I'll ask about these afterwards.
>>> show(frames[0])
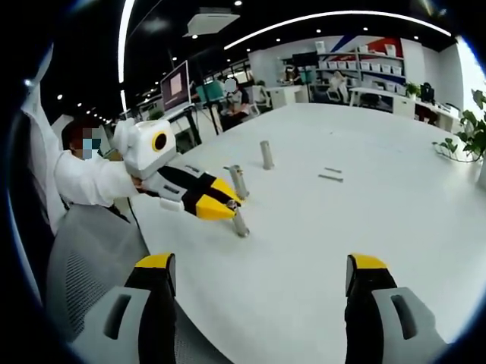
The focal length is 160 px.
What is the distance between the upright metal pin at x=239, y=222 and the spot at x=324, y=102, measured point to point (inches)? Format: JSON {"answer_in": 172.7}
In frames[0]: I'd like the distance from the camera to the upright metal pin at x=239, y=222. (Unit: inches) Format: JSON {"answer_in": 8.6}
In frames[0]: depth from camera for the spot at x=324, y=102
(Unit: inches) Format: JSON {"answer_in": 137.9}
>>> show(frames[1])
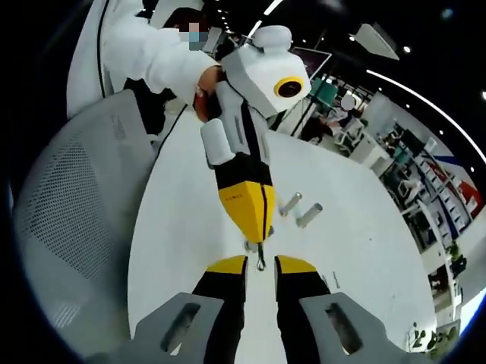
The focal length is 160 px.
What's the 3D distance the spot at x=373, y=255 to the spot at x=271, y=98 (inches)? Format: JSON {"answer_in": 19.0}
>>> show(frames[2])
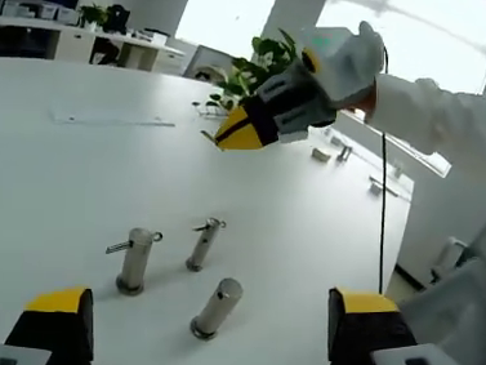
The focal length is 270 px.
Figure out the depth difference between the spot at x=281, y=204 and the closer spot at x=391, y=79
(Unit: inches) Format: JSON {"answer_in": 9.6}
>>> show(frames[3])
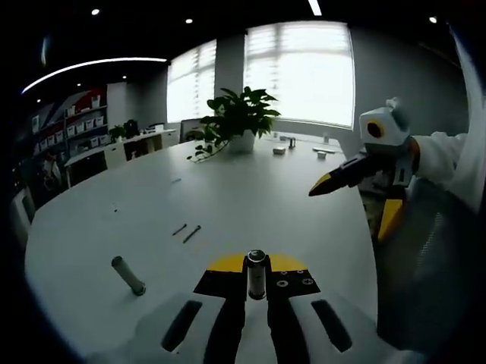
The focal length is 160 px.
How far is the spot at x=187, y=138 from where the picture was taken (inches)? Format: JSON {"answer_in": 72.0}
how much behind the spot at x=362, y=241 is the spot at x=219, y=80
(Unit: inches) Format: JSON {"answer_in": 88.4}
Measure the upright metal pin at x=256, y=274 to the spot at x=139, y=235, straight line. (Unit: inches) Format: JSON {"answer_in": 10.8}
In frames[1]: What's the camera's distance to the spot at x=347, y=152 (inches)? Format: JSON {"answer_in": 121.5}
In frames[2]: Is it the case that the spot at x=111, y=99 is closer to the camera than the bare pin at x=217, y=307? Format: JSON {"answer": false}
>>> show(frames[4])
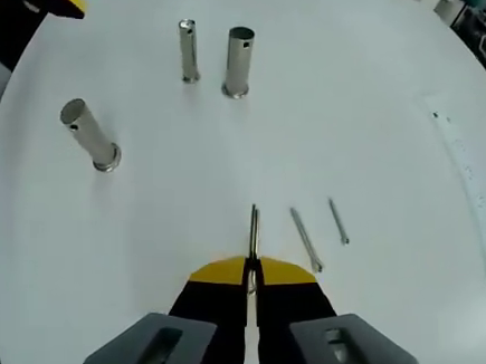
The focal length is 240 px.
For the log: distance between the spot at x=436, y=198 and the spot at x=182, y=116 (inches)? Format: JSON {"answer_in": 10.8}
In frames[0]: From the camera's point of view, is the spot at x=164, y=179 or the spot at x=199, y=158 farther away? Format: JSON {"answer": "spot at x=199, y=158"}
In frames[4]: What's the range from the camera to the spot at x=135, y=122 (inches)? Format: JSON {"answer_in": 7.5}
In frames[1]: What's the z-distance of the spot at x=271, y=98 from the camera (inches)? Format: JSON {"answer_in": 5.3}
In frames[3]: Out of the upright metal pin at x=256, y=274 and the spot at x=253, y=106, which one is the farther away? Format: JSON {"answer": "spot at x=253, y=106"}
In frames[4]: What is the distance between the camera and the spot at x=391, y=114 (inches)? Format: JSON {"answer_in": 9.0}
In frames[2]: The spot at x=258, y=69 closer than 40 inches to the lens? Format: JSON {"answer": true}
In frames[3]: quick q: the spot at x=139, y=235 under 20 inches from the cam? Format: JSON {"answer": true}
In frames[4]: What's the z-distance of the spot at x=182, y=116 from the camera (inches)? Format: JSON {"answer_in": 7.8}
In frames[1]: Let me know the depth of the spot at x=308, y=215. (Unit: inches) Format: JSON {"answer_in": 11.9}
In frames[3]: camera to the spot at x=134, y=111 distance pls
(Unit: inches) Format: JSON {"answer_in": 149.6}
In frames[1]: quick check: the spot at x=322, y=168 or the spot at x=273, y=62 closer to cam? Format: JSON {"answer": "spot at x=273, y=62"}
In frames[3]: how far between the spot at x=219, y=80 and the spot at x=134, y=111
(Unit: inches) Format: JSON {"answer_in": 140.4}
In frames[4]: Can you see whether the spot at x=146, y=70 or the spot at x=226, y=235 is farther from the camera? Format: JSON {"answer": "spot at x=146, y=70"}
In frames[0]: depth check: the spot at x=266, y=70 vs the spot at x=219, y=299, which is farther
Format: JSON {"answer": "spot at x=266, y=70"}
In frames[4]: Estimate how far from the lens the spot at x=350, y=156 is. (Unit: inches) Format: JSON {"answer_in": 7.9}
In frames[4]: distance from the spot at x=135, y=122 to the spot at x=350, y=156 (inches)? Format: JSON {"answer_in": 7.7}
